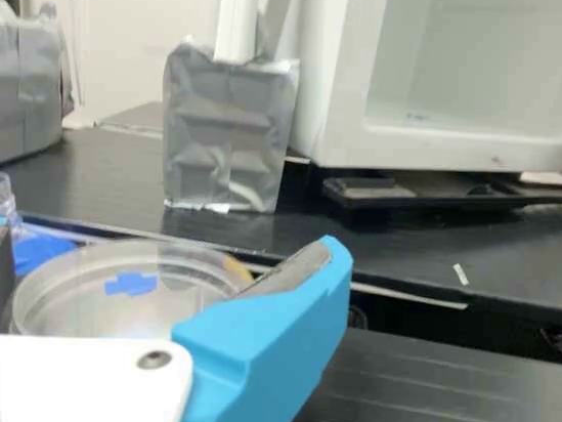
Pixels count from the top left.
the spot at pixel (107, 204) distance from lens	34 cm
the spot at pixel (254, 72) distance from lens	32 cm
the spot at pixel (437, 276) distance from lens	29 cm
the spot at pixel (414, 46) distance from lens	65 cm
